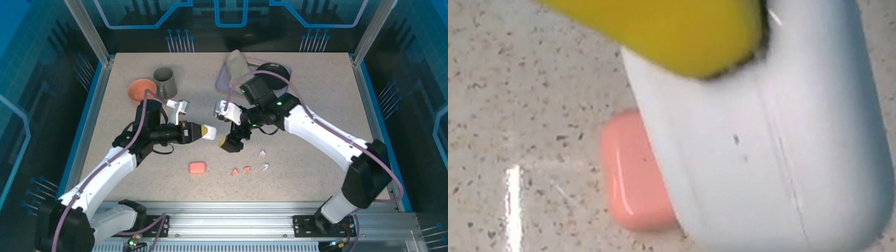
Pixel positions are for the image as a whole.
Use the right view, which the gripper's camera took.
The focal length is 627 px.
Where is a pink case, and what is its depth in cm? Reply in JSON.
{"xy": [636, 179], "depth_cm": 28.5}
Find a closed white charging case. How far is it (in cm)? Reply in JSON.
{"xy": [769, 110], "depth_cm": 10.2}
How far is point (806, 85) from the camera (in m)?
0.099
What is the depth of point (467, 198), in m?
0.310
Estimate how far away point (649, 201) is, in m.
0.282
